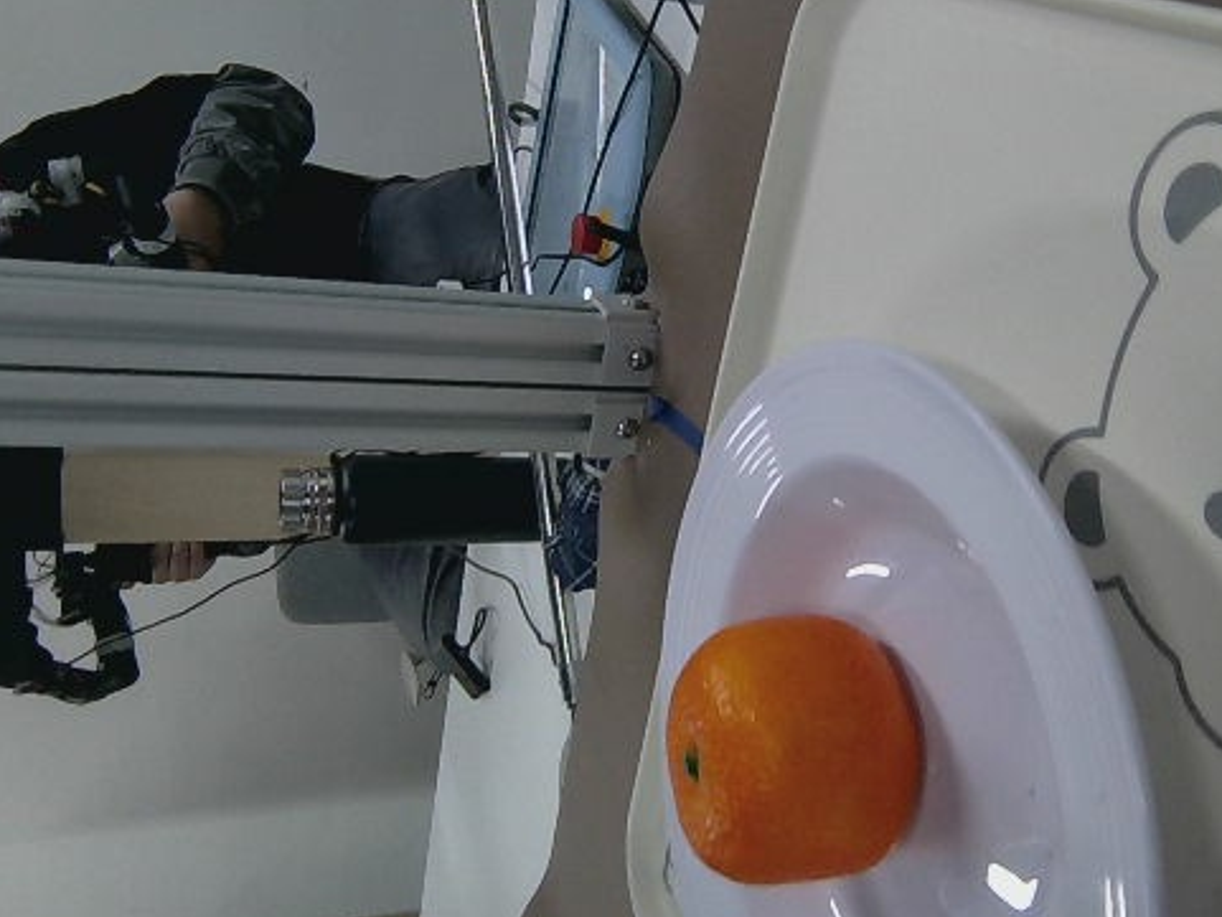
**What's the orange's width in cm? Roughly is fine. Leave out the unit.**
7

